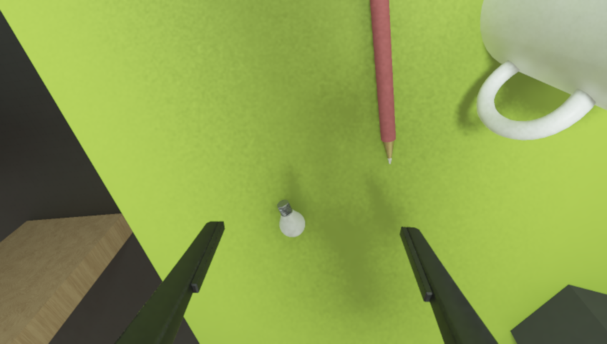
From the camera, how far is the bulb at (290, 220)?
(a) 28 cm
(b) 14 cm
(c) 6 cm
(a)
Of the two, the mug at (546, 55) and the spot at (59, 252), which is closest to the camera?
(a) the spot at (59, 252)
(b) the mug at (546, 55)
(b)
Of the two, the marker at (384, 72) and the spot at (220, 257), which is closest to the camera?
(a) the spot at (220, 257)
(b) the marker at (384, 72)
(b)
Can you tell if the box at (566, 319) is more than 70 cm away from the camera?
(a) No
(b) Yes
(a)
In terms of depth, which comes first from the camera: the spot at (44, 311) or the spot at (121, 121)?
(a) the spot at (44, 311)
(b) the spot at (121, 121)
(b)
